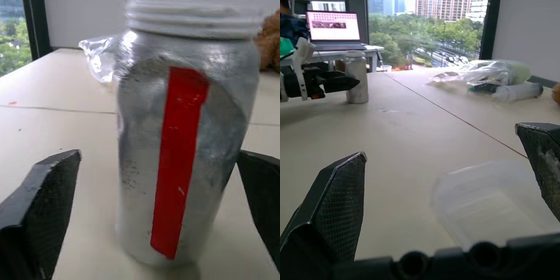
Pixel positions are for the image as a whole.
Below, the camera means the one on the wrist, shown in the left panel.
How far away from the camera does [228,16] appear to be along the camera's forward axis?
0.065m

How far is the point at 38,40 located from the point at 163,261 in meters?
0.662

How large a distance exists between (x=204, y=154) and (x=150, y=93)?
26mm

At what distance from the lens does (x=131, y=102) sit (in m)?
0.073

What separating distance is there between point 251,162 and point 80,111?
0.210 m

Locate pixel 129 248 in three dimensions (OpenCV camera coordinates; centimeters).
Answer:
(-0.5, 5.0, 10.5)

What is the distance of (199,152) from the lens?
74 mm

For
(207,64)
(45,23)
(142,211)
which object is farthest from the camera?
(45,23)

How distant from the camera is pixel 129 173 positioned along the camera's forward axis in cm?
8.4

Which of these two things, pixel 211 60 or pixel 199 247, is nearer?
pixel 211 60

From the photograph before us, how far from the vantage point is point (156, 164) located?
79 millimetres

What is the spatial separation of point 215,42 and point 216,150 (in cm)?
3.3

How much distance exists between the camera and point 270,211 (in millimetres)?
76

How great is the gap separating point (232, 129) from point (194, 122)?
15 mm

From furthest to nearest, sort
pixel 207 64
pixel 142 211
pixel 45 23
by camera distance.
pixel 45 23
pixel 142 211
pixel 207 64

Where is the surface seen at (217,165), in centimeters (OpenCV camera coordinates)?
(2.6, 0.9, 7.9)

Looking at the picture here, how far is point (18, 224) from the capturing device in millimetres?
56

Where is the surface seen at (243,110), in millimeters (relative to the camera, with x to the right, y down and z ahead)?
(32, -10, 73)

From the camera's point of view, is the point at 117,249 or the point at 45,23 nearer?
the point at 117,249

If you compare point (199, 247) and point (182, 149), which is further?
point (199, 247)

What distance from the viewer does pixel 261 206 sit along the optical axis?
0.081m

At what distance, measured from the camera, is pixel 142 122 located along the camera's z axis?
0.241 feet

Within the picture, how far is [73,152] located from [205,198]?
0.055m
